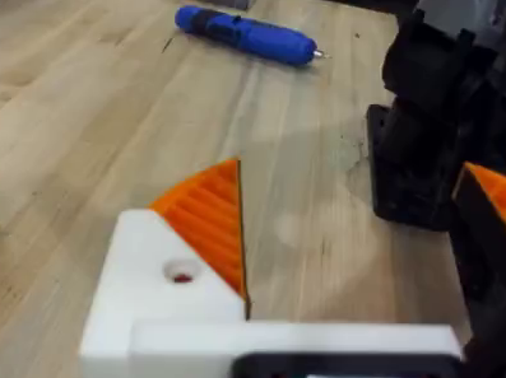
Query: Check the length of the screwdriver.
Result: I'd guess 8.7 in.
Query: Test: the screwdriver width greater than 4 in? Write 1 for yes and 0 for no.
Result: 0
Query: Camera distance of the screwdriver?
Result: Estimated at 24.7 in.
